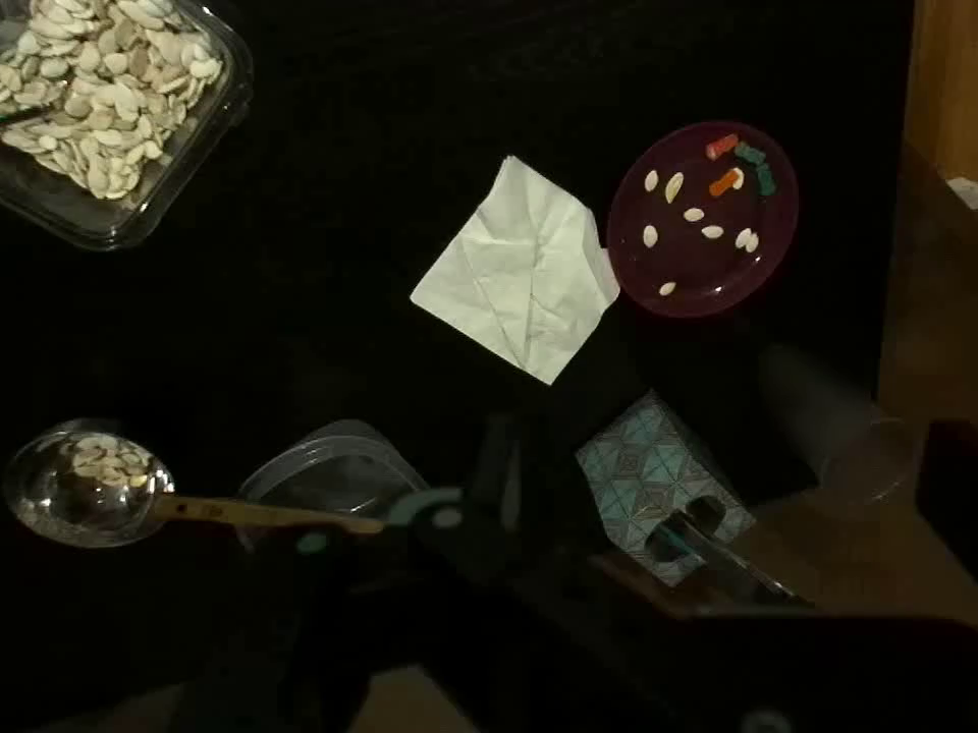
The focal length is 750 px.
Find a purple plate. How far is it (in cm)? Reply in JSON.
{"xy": [713, 271], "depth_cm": 72.3}
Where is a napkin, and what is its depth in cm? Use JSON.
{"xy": [518, 286], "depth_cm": 68.8}
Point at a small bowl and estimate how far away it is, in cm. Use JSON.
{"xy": [102, 225], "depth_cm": 52.7}
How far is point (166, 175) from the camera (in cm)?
53.6
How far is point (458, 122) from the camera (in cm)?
60.1
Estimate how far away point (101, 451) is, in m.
0.650
